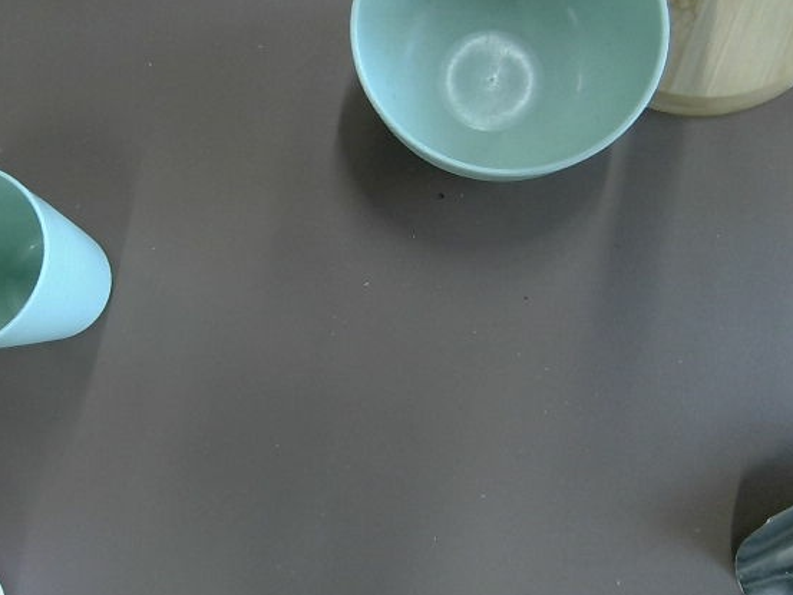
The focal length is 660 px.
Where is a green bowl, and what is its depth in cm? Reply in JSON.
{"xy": [506, 62], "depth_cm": 33.5}
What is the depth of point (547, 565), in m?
0.311
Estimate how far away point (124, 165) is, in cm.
34.7
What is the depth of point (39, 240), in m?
0.341
